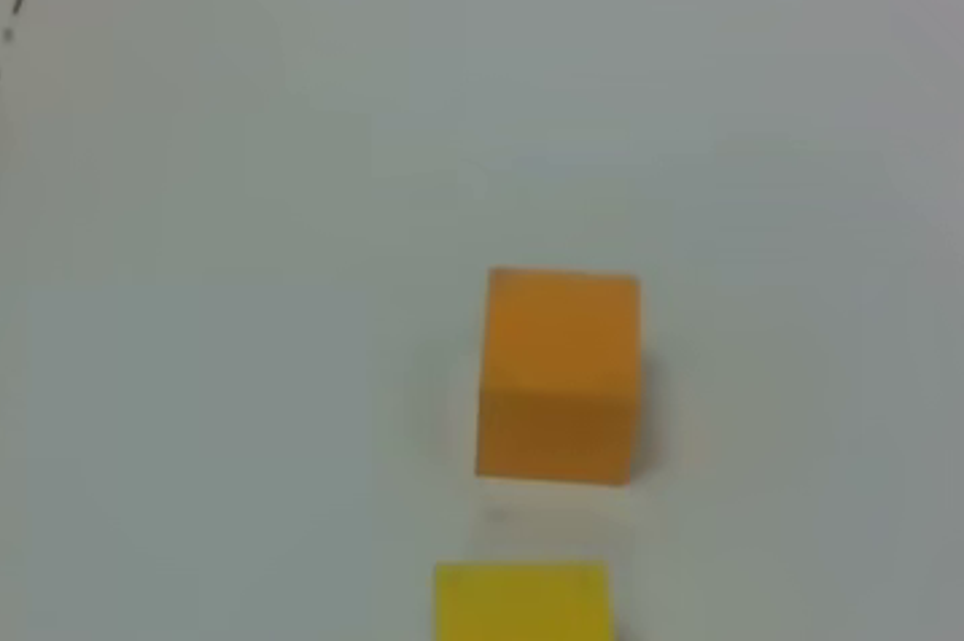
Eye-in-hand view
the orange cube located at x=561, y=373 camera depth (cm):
40
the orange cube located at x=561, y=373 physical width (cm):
4
